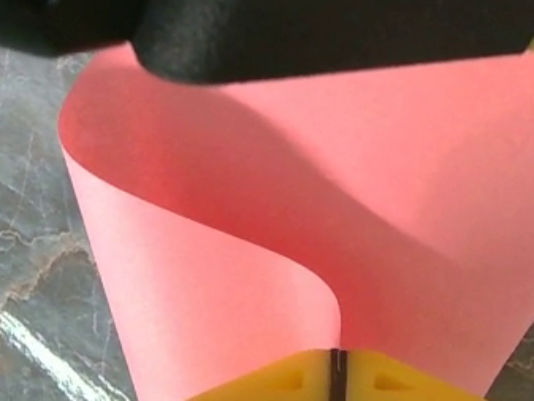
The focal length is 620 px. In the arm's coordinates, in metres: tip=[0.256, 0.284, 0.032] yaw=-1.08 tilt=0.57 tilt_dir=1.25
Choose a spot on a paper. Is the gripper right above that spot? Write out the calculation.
Paper: at (403, 213)
Going straight down, the gripper lands at: (385, 344)
Error right in the picture ≈ 0.006 m
Error up in the picture ≈ 0.025 m
Picture right, in the arm's axes = (cos(yaw), sin(yaw)) = (cos(-1.08), sin(-1.08)) = (0.471, -0.882)
Picture up, in the arm's axes = (-sin(yaw), cos(yaw)) = (0.882, 0.471)
Move = error right × picture right + error up × picture up = 0.006 × (0.471, -0.882) + 0.025 × (0.882, 0.471) = (0.025, 0.006) m
Goal = tip + move = (0.256, 0.284) + (0.025, 0.006) = (0.281, 0.290) m
Length of the move = √(0.025² + 0.006²) = 0.026 m
Lined up (within 0.02 m)? 0.026 ≥ 0.02, so no
